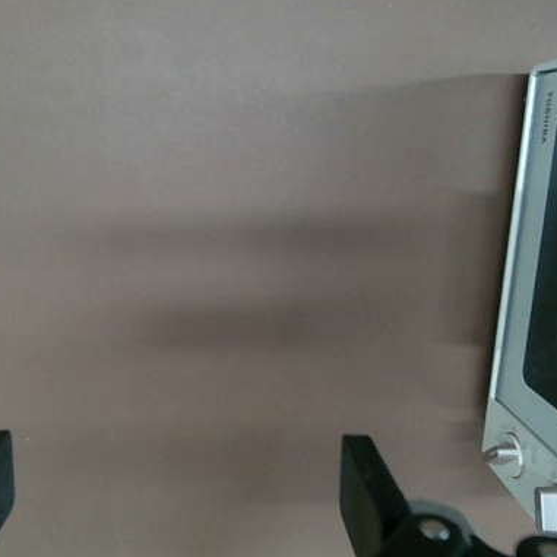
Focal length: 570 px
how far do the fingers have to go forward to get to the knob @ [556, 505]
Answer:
0.230 m
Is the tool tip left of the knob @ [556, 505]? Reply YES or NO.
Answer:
YES
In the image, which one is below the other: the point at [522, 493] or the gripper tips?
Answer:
the point at [522, 493]
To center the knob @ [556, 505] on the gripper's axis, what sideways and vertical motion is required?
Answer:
right: 0.249 m, down: 0.168 m
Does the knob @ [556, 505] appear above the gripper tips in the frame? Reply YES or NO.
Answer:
NO
